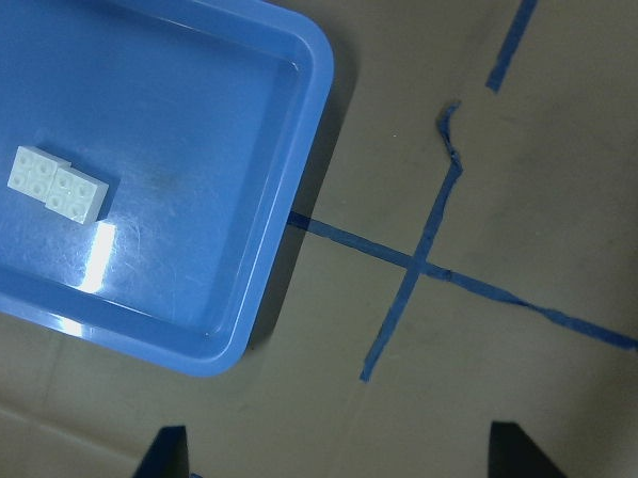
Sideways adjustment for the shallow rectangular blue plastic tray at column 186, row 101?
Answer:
left by 3.8 in
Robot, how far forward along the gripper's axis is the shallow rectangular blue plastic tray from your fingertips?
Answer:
8.8 in
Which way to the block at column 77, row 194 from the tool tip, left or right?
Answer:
left
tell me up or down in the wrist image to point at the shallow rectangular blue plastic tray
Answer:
up
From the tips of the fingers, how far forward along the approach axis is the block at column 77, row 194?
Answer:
8.5 in
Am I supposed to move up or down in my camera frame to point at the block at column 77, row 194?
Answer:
up
